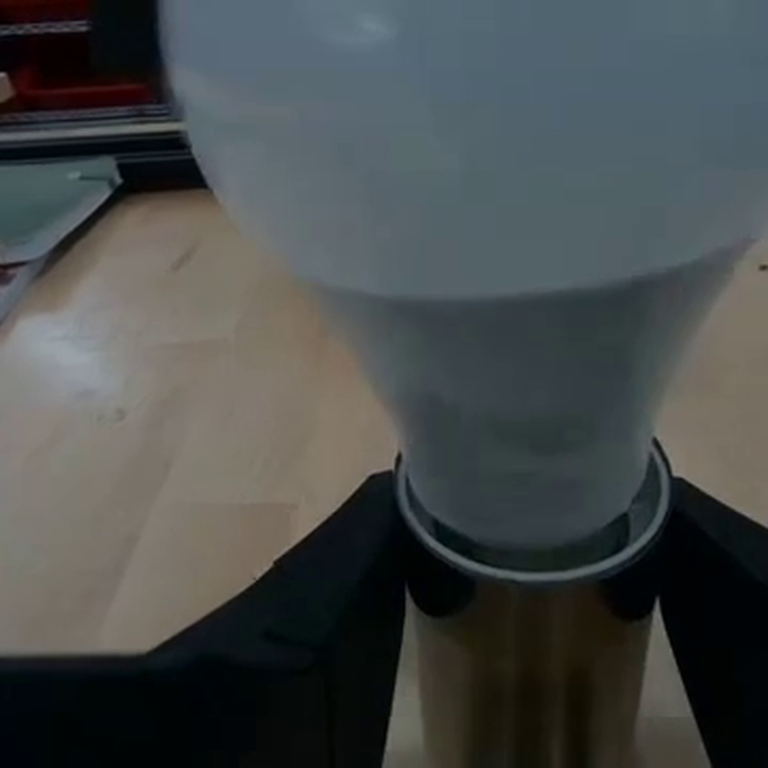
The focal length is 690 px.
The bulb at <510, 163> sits 6.8 centimeters from the gripper's fingertips.
